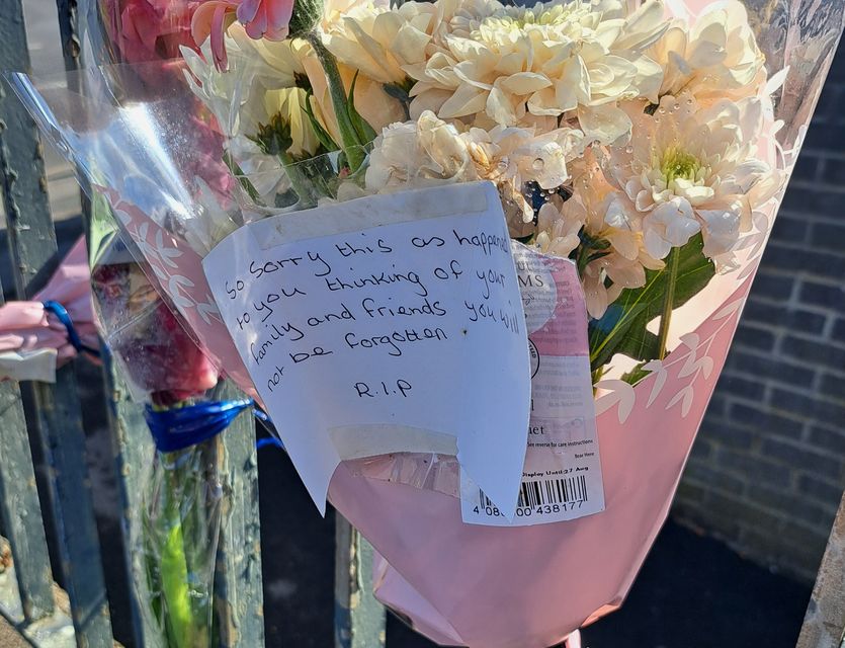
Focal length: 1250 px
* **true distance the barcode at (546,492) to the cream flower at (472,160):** 11 cm
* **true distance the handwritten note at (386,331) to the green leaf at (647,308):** 9 cm
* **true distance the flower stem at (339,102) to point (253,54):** 3 cm
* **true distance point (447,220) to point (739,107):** 9 cm
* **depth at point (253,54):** 40 cm
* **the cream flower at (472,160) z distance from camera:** 36 cm
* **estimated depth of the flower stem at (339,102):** 39 cm
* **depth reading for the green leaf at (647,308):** 41 cm
